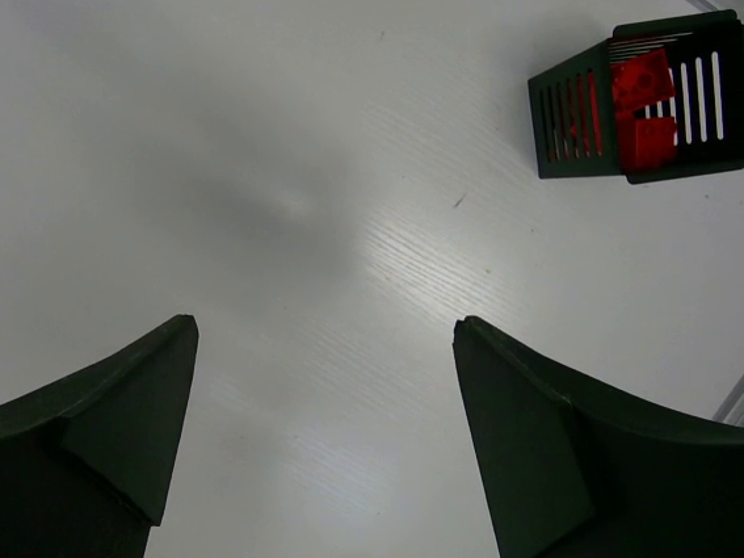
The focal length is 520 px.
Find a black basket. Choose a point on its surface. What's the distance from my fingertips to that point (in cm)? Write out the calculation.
Where the fingertips would meet: pixel (324, 324), depth ~ 14.9 cm
Black basket: pixel (574, 108), depth ~ 31.7 cm
Ahead = object depth - fingertip depth = 31.7 - 14.9 = 16.8 cm
Right of the fingertips ~ 15.2 cm
Down from the fingertips ~ -10.9 cm
Distance = sqrt(ahead**2 + right**2 + down**2) = sqrt(16.8**2 + 15.2**2 + (-10.9)**2) = 25.1 cm
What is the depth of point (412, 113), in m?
0.380
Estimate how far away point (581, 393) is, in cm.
8.7
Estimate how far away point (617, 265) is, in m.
0.396
